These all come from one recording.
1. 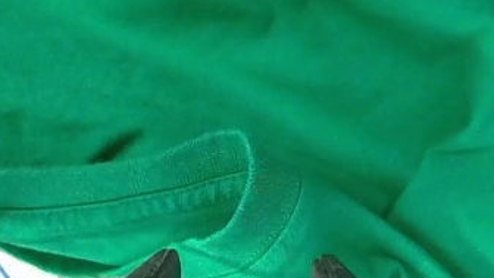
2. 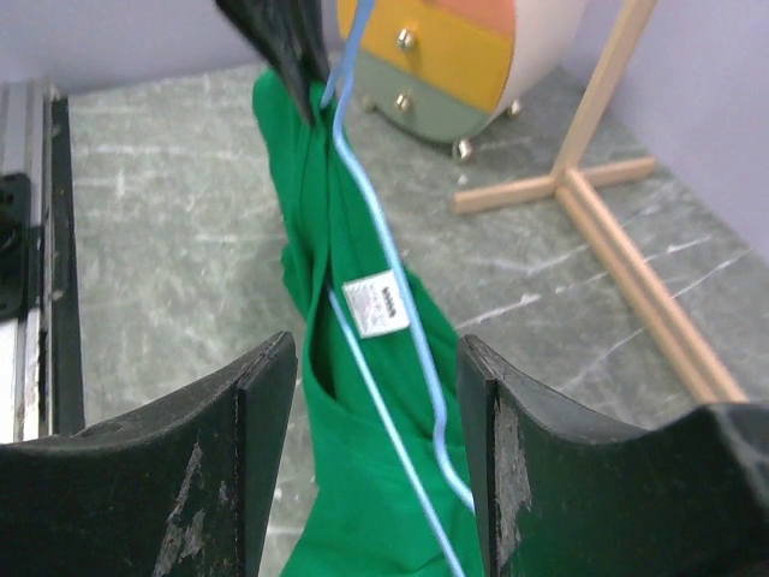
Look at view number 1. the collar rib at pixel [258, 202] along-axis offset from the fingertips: 3 cm
